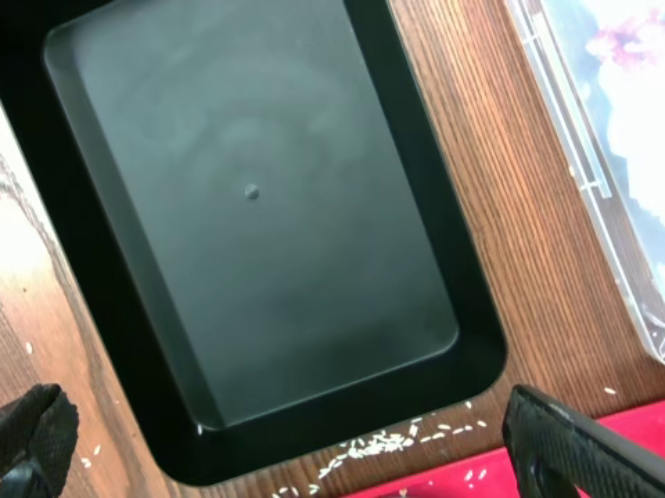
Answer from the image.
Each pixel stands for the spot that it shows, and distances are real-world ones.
Quick check: how far is the spot at pixel 444,101 from the spot at pixel 11,274? Approx. 27.2 cm
Camera-to-spot at pixel 341,436 range? Approx. 23.3 cm
The spot at pixel 509,36 is how far from the camera? Approx. 25.2 cm
Report the depth value at the spot at pixel 255,157. Approx. 25.1 cm
Can you tell how far the spot at pixel 341,448 is from the camera? Approx. 27.3 cm
Estimate depth: the spot at pixel 637,378. Approx. 27.6 cm
How far does the spot at pixel 11,274 lie from the point of view of this shot? Approx. 25.2 cm
quick q: the spot at pixel 444,101 under 50 cm from the cam? Yes
